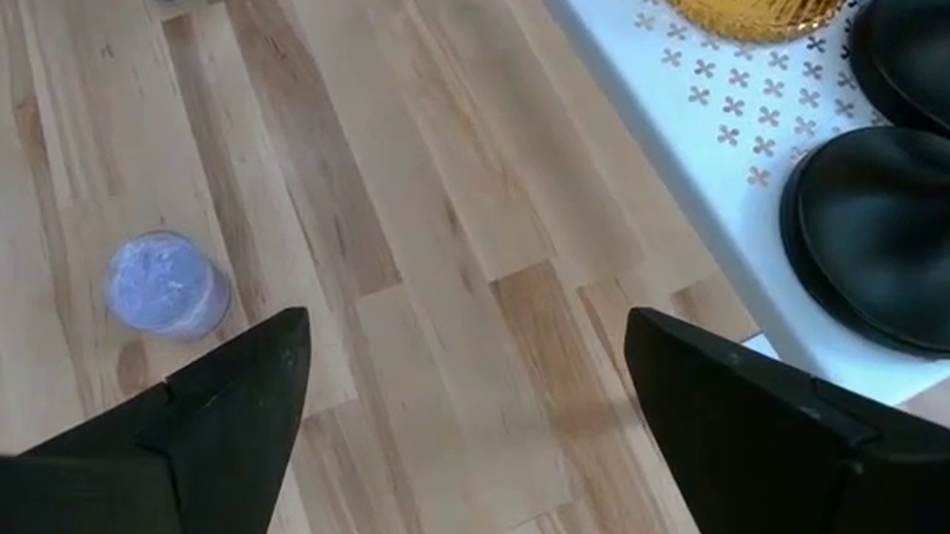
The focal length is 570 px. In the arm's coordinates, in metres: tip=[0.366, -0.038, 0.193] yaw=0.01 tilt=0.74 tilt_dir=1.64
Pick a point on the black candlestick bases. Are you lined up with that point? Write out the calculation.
Black candlestick bases: pixel (887, 231)
Where the gripper would land, going straight down: (469, 413)
Gap right in the image ≈ 0.114 m
Gap up in the image ≈ 0.035 m
Image right, in the arm's axes = (cos(yaw), sin(yaw)) = (cos(0.01), sin(0.01)) = (1.000, 0.010)
Image up, in the arm's axes = (-sin(yaw), cos(yaw)) = (-0.010, 1.000)
Move = gap right × image right + gap up × image up = 0.114 × (1.000, 0.010) + 0.035 × (-0.010, 1.000) = (0.114, 0.036) m
Target = tip + move = (0.366, -0.038) + (0.114, 0.036) = (0.480, -0.002) m
Length of the move = √(0.114² + 0.036²) = 0.120 m
Lined up (within 0.02 m)? 0.120 ≥ 0.02, so no
